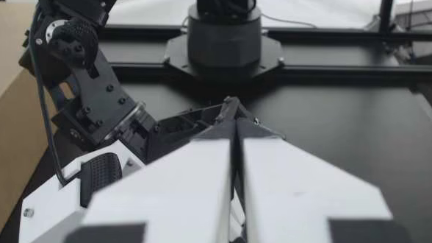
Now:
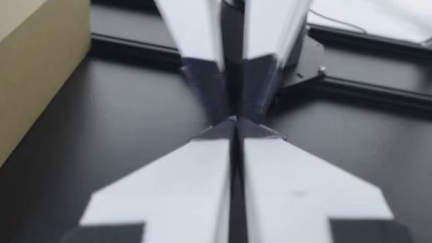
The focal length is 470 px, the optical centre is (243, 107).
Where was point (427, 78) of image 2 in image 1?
[371, 55]
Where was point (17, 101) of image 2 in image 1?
[38, 117]
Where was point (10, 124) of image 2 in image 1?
[36, 136]
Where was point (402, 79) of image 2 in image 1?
[352, 58]
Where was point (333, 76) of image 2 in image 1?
[292, 64]
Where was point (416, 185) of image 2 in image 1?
[368, 134]
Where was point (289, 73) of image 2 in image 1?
[254, 67]
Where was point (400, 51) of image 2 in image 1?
[347, 37]
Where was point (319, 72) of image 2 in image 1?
[278, 62]
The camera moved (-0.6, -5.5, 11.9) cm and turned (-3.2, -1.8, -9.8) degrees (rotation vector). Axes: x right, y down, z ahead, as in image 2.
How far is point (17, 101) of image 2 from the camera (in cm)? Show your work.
In image 1: (38, 117)
Lens distortion: small
With the camera's turn undone = (38, 117) rotated by (3.2, 1.8, 9.8) degrees = (58, 57)
Parallax in y = 57 - 101 = -44 px
Pixels from centre = 57 - 107 = -50 px
Depth = (focal length · move down - pixels from centre · move ahead) / parallax = (470 · (-5.5) - (-50) · 11.9) / (-44) = (-2585 - (-595)) / (-44) = -1990 / (-44) = 45.2 cm
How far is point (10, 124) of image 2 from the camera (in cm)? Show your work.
In image 1: (36, 136)
Lens distortion: small
With the camera's turn undone = (36, 136) rotated by (3.2, 1.8, 9.8) degrees = (54, 76)
Parallax in y = 76 - 124 = -48 px
Pixels from centre = 76 - 107 = -31 px
Depth = (focal length · move down - pixels from centre · move ahead) / parallax = (470 · (-5.5) - (-31) · 11.9) / (-48) = (-2585 - (-368.9)) / (-48) = -2216.1 / (-48) = 46.2 cm
